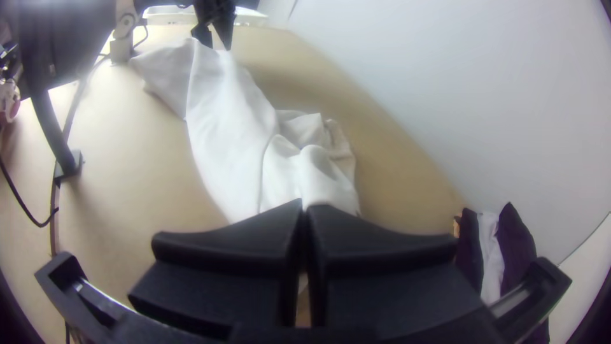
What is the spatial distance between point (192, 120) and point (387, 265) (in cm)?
29.1

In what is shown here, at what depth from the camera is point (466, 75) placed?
521 mm

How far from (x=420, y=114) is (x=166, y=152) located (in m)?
0.73

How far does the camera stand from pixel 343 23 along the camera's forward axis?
89.2 centimetres

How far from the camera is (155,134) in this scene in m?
0.27

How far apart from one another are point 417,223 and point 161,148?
1.421ft

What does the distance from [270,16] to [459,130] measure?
4.774ft

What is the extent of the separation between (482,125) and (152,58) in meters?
0.83

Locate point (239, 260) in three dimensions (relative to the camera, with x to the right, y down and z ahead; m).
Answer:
(-0.014, 0.024, 0.039)

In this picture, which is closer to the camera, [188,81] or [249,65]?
[188,81]

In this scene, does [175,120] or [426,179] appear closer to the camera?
[175,120]

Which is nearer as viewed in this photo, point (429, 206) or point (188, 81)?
point (188, 81)

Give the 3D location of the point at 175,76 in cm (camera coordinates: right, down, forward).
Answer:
(-21.1, -11.1, 29.4)

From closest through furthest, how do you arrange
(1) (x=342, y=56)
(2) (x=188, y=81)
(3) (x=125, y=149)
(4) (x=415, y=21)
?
1. (3) (x=125, y=149)
2. (2) (x=188, y=81)
3. (4) (x=415, y=21)
4. (1) (x=342, y=56)

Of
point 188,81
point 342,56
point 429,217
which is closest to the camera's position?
point 188,81

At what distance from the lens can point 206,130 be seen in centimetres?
24.3

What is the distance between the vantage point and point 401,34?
677mm

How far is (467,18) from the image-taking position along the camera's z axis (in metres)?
0.46

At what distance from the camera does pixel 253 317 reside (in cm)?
3.1

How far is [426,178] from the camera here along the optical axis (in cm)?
45.5

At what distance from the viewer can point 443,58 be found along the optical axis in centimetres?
56.9

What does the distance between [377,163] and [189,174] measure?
337 millimetres

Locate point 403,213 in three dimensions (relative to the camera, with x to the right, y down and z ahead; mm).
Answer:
(169, 118, 342)
